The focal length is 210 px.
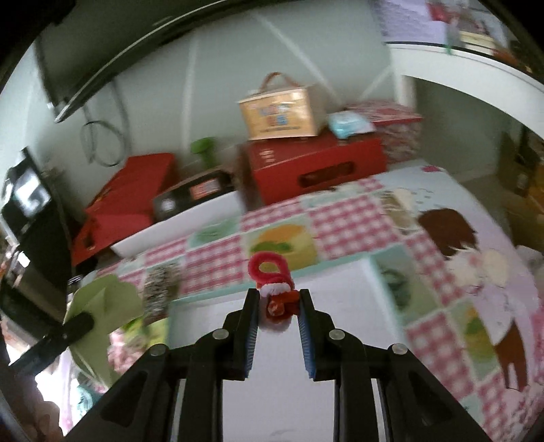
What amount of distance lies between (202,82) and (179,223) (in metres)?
0.441

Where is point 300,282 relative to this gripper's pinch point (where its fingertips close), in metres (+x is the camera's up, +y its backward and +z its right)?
(-0.021, -0.147, 0.032)

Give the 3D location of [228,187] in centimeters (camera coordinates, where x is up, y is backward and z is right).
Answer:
(11.3, -43.8, -10.1)

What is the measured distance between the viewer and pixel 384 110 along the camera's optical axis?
0.478m

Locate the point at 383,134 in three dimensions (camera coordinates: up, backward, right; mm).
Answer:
(289, -465, 296)

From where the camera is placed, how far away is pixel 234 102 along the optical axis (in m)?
0.540

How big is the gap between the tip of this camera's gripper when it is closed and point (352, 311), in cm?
14.8

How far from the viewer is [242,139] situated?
2.066ft

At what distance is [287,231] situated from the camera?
35.4cm

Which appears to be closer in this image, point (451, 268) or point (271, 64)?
point (451, 268)

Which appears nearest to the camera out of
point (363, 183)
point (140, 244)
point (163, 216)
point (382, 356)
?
point (382, 356)

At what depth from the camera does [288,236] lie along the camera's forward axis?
0.346 metres

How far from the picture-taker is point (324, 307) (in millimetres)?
247

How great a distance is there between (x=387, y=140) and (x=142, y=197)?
0.678 m

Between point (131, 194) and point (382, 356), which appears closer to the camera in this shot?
point (382, 356)

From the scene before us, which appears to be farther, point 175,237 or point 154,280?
point 175,237

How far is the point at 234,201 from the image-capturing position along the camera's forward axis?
43.9cm

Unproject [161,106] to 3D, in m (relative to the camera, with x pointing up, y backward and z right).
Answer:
(0.427, -0.497, -0.367)

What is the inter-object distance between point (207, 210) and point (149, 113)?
44.2 centimetres

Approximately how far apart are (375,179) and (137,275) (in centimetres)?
55.5

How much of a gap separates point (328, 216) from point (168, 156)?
53.8 centimetres

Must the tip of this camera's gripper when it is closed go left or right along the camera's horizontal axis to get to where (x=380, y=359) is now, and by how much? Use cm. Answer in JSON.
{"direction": "right", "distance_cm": 3.8}

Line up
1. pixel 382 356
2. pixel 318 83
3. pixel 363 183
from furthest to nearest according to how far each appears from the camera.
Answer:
pixel 318 83 → pixel 363 183 → pixel 382 356

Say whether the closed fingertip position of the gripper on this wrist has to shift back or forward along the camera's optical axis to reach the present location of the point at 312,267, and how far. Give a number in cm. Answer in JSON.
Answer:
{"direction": "forward", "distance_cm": 13.4}

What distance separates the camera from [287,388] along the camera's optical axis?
0.192 m

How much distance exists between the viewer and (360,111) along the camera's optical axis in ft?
1.635

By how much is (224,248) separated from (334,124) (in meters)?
0.405
